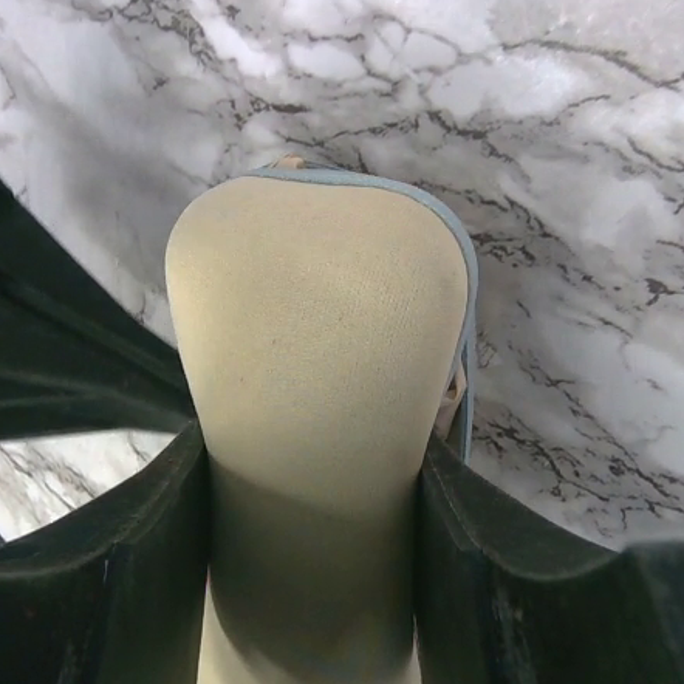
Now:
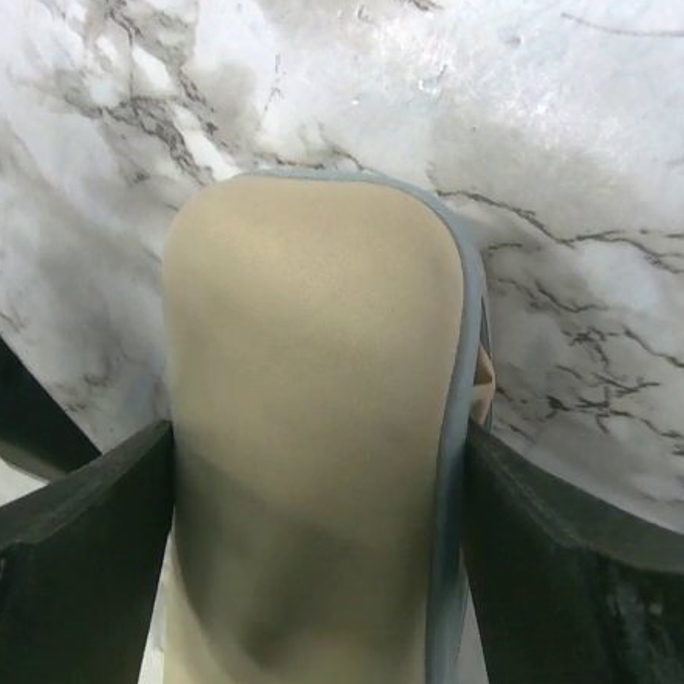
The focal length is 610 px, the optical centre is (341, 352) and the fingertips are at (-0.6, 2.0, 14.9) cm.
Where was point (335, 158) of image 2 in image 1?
[376, 23]
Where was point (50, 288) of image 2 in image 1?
[77, 222]
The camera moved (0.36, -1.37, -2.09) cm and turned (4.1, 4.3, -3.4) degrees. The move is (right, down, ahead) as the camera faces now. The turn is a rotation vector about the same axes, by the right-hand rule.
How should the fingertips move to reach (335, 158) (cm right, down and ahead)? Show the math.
In image 1: (376, 23)
Lens distortion: small
With the camera's turn undone = (376, 23) rotated by (-4.1, -4.3, 3.4) degrees = (347, 79)
Parallax in y = 79 - 158 = -79 px
Pixels from centre = 79 - 352 = -273 px
Depth = (focal length * move down - pixels from centre * move ahead) / parallax = (610 * (-1.37) - (-273) * (-2.09)) / (-79) = (-835.7 - 570.57) / (-79) = -1406.27 / (-79) = 17.8 cm
Right of the camera = (x - centre x) * depth / focal length = (335 - 341) * 17.8 / 610 = -0.2 cm
Down from the camera = (y - centre y) * depth / focal length = (158 - 352) * 17.8 / 610 = -5.7 cm
Offset = (right, down, depth) - fingertips = (-0.2, -5.7, 17.8) - (-0.6, 2.0, 14.9) = (0.4, -7.7, 2.9) cm
Between the fingers? no
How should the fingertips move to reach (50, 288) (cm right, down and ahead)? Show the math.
In image 1: (77, 222)
Lens distortion: small
With the camera's turn undone = (77, 222) rotated by (-4.1, -4.3, 3.4) degrees = (32, 246)
Parallax in y = 246 - 288 = -42 px
Pixels from centre = 246 - 352 = -106 px
Depth = (focal length * move down - pixels from centre * move ahead) / parallax = (610 * (-1.37) - (-106) * (-2.09)) / (-42) = (-835.7 - 221.54) / (-42) = -1057.24 / (-42) = 25.2 cm
Right of the camera = (x - centre x) * depth / focal length = (50 - 341) * 25.2 / 610 = -12.0 cm
Down from the camera = (y - centre y) * depth / focal length = (288 - 352) * 25.2 / 610 = -2.6 cm
Offset = (right, down, depth) - fingertips = (-12.0, -2.6, 25.2) - (-0.6, 2.0, 14.9) = (-11.4, -4.6, 10.3) cm
Between the fingers? no
